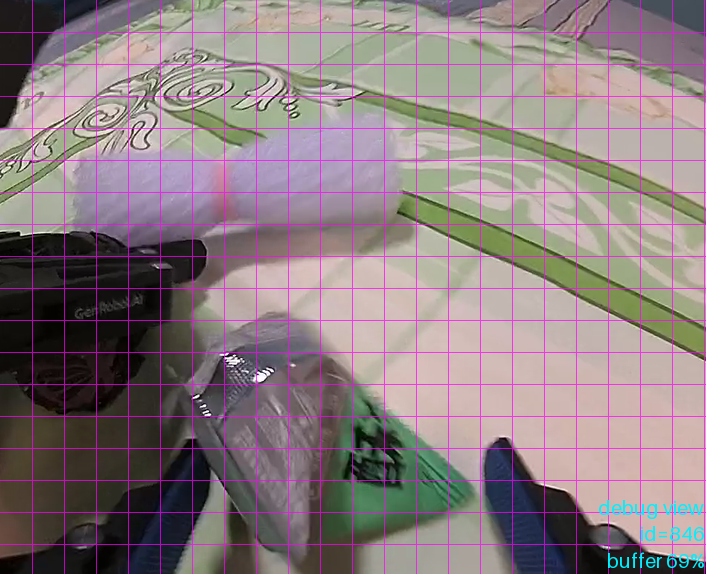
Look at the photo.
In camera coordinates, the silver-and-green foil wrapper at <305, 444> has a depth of 3.8 inches.
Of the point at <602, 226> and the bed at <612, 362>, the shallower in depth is the bed at <612, 362>.
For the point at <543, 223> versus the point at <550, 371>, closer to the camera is the point at <550, 371>.
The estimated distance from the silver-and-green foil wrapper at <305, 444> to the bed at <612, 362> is 4.5 inches.
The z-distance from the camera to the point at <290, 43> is 15.7 inches.
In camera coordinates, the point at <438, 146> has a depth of 9.8 inches.
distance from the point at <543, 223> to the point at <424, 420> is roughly 4.4 inches
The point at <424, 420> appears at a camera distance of 5.6 inches.
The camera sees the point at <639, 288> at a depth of 6.4 inches.
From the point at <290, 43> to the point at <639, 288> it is 14.8 inches.
